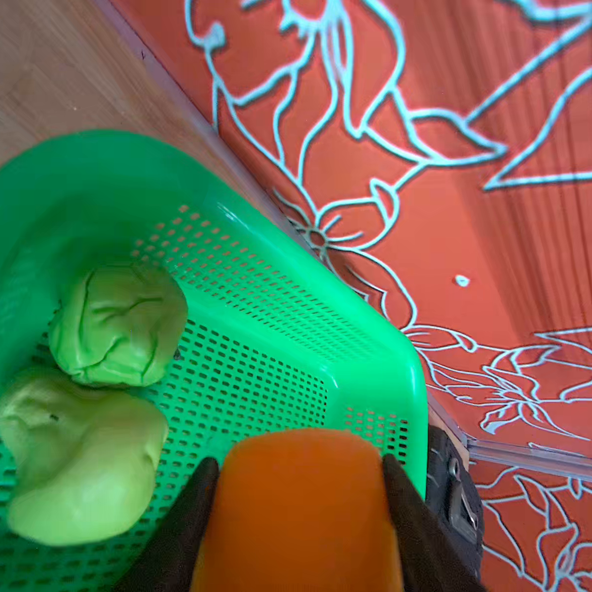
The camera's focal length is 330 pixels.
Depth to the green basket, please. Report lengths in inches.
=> Approx. 13.6 inches
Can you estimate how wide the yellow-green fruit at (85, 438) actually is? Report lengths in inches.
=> Approx. 2.8 inches
